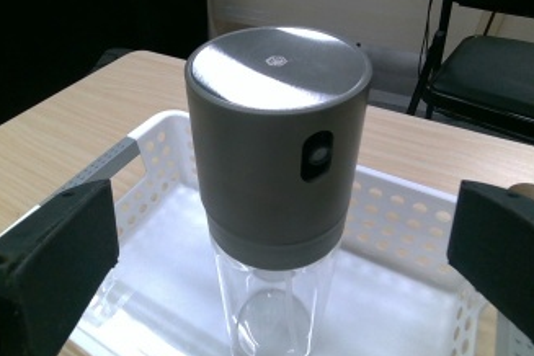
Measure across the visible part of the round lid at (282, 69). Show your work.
Actual span ≈ 5.2 cm
Endpoints: (190, 69), (369, 69)
Span in the image = 369 − 190 = 179 px
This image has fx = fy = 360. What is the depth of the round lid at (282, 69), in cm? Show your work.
Distance = focal length × actual span / span in the image = 360 × 5.2 / 179 = 10.5 cm
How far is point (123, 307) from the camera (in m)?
0.249
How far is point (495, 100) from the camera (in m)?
0.813
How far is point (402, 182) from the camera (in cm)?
22.4
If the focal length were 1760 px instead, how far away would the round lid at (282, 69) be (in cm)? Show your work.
Distance = focal length × actual span / span in the image = 1760 × 5.2 / 179 = 51.1 cm
